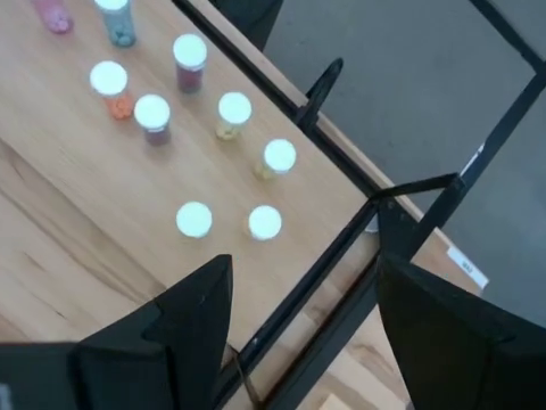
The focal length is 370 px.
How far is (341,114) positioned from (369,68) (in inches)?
8.77

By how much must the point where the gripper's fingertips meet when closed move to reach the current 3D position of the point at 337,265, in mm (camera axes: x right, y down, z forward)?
(61, 48, 299)

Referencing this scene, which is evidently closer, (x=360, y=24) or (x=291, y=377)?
(x=291, y=377)

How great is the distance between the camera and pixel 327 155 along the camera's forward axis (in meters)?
0.398

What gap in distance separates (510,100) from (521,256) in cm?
66.0

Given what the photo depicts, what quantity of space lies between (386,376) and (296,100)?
32.4 centimetres

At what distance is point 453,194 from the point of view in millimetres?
245

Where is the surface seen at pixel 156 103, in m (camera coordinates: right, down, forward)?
(-0.087, -0.076, 0.276)

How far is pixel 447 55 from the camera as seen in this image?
1518 mm

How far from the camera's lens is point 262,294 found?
0.344m

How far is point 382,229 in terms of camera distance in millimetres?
405

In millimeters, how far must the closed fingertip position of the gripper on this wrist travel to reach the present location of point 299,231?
249

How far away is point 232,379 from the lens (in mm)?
356

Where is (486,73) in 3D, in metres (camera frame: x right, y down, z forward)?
(0.901, -0.555, 1.555)

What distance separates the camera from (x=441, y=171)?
146.2 centimetres

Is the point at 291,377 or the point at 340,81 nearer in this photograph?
the point at 291,377

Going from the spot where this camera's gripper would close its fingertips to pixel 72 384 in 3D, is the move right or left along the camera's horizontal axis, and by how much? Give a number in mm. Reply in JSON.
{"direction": "left", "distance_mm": 30}

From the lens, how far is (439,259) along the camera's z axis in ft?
1.452

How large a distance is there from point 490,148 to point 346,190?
1.436m

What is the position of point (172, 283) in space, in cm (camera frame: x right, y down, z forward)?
(-8.9, 6.9, 32.6)

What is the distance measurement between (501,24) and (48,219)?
1.915 metres

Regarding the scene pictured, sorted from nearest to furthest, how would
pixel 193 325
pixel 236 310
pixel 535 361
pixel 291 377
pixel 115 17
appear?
pixel 535 361
pixel 193 325
pixel 115 17
pixel 236 310
pixel 291 377

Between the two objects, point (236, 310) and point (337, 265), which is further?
point (337, 265)

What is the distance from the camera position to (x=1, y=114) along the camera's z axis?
1.008ft

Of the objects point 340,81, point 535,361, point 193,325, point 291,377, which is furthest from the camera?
point 340,81

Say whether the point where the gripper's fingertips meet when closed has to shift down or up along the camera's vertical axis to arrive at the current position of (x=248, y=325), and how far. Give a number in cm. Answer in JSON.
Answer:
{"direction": "down", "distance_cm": 9.1}

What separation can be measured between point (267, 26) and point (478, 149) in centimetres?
112.7
